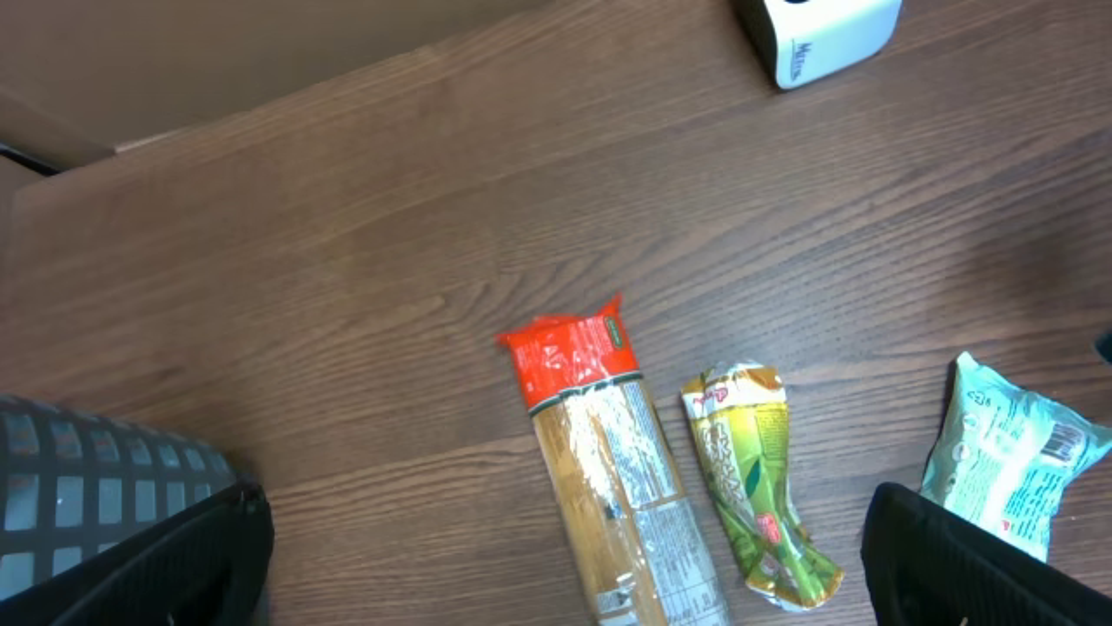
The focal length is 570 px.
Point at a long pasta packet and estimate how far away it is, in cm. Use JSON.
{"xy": [643, 557], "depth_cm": 33.3}
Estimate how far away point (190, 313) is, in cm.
51.2
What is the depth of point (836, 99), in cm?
42.9
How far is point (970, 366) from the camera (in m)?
0.348
